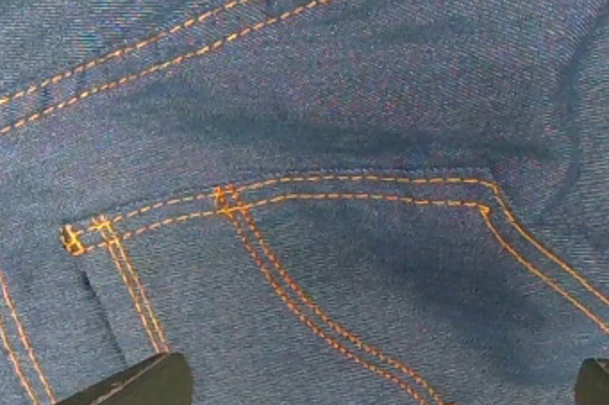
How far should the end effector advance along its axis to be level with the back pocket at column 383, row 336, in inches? 2.2 in
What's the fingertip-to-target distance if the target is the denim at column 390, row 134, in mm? 92 mm
